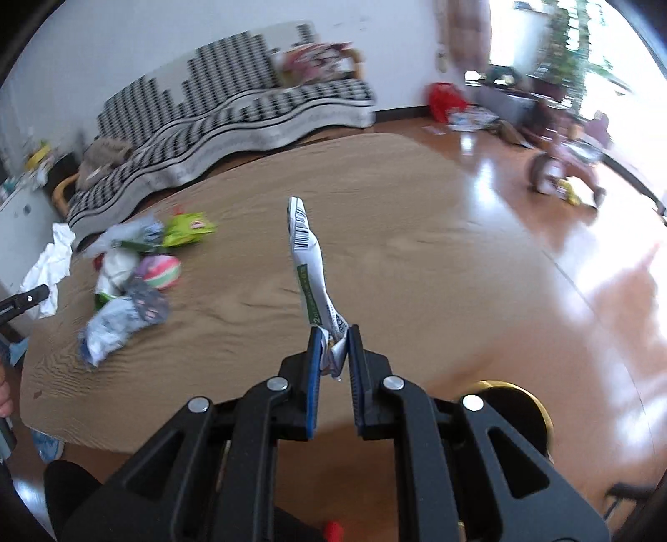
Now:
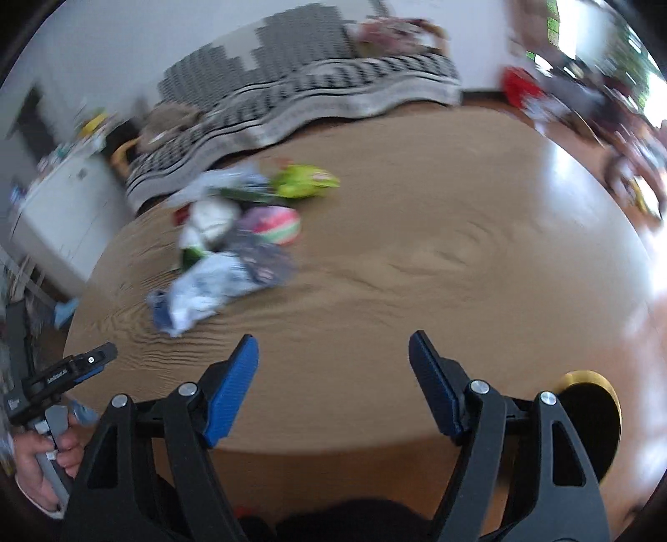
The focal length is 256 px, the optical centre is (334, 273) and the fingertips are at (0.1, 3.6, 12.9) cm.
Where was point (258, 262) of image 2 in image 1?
[148, 303]
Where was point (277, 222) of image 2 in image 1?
[159, 270]
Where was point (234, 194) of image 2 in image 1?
[132, 245]
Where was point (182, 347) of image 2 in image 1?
[102, 375]
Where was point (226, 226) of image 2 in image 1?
[128, 272]
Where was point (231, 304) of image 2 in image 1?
[131, 338]
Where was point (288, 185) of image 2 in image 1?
[171, 235]
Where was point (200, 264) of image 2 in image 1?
[106, 306]
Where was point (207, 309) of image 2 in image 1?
[114, 343]
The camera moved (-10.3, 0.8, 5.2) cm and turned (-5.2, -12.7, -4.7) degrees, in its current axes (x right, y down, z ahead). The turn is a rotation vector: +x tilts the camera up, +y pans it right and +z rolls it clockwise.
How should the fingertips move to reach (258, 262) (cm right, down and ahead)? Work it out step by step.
Same point in image 1: (148, 303)
Lens distortion: too large to triangulate
Estimated depth ~ 25.7 cm
Right of the camera ~ -7.9 cm
Down from the camera ~ -1.1 cm
From the fingertips = (right, down, depth) - fingertips = (-7.9, -1.1, 25.7) - (0.1, 3.6, 12.9) = (-8.0, -4.7, 12.8) cm
If I closed now, would that point be between the fingertips? no
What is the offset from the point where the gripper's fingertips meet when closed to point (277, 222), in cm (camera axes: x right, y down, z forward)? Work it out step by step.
Same point in image 1: (159, 270)
Lens distortion: too large to triangulate
Estimated depth ~ 28.2 cm
Right of the camera ~ -6.5 cm
Down from the camera ~ -5.8 cm
From the fingertips = (right, down, depth) - fingertips = (-6.5, -5.8, 28.2) - (0.1, 3.6, 12.9) = (-6.6, -9.4, 15.3) cm
If I closed now, would that point be between the fingertips? no
